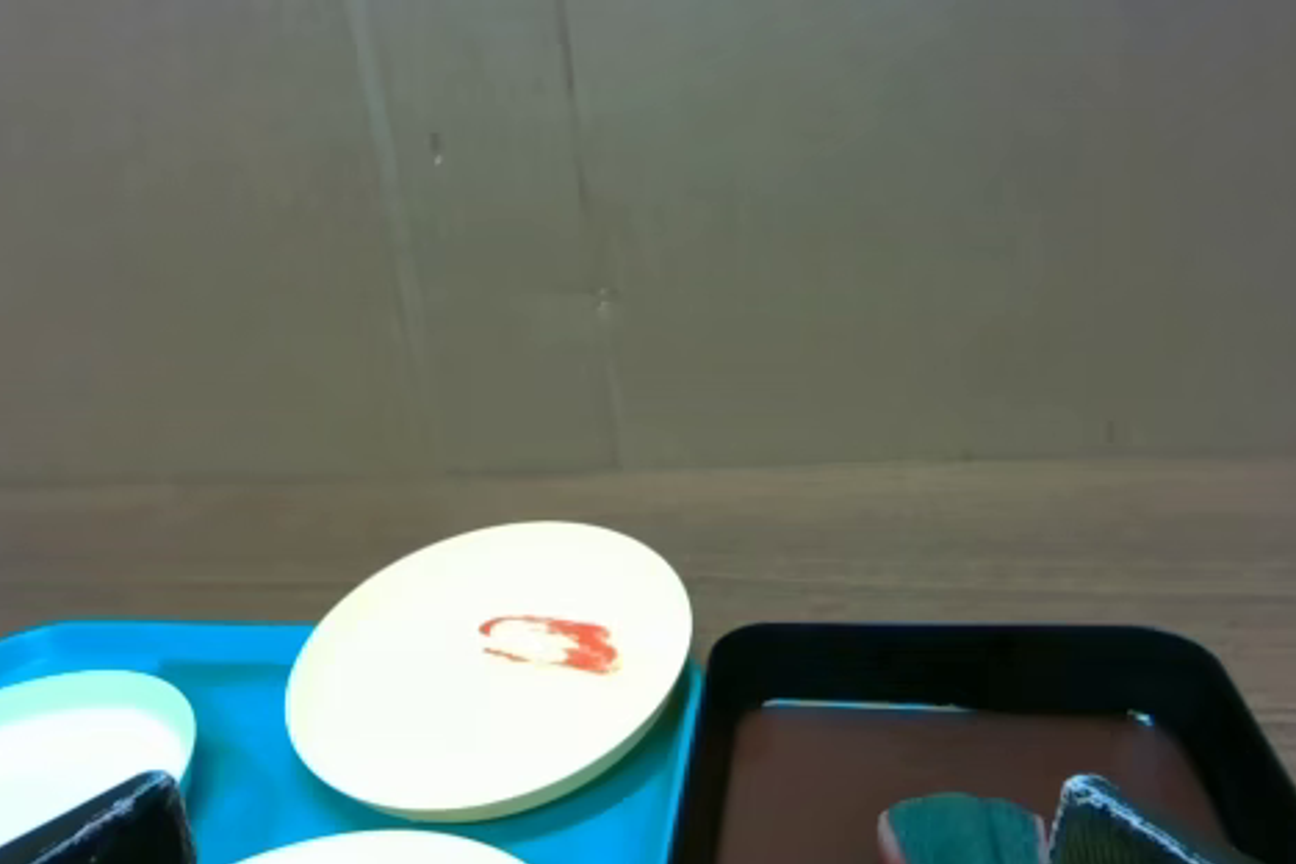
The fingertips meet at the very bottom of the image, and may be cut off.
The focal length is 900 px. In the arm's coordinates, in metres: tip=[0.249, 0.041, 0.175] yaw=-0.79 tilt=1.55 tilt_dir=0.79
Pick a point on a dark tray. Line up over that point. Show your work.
Dark tray: at (859, 718)
Spot straight below the gripper: below the picture
Gap right in the picture: about 0.077 m
Gap up in the picture: about 0.229 m
Picture right, in the arm's axes = (cos(yaw), sin(yaw)) = (cos(-0.79), sin(-0.79)) = (0.704, -0.710)
Picture up, in the arm's axes = (-sin(yaw), cos(yaw)) = (0.710, 0.704)
Move = gap right * picture right + gap up * picture up = 0.077 * (0.704, -0.710) + 0.229 * (0.710, 0.704) = (0.217, 0.107) m
Goal = tip + move = (0.249, 0.041) + (0.217, 0.107) = (0.466, 0.148) m
Distance to move = sqrt(0.217^2 + 0.107^2) = 0.242 m
Lined up before moving (within 0.02 m)? 0.242 >= 0.02, so no
